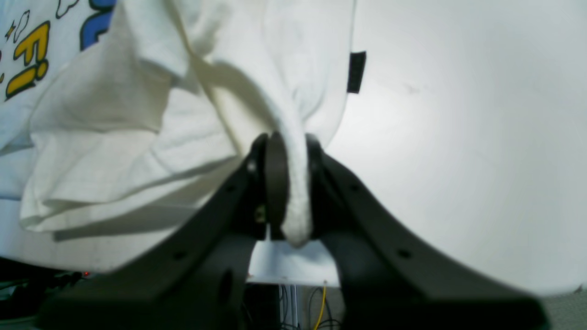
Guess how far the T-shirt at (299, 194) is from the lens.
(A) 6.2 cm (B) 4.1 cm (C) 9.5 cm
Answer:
C
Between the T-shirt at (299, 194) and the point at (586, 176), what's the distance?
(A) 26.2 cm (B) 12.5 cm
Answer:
B
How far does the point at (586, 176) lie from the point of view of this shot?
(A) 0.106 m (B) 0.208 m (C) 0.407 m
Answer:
A
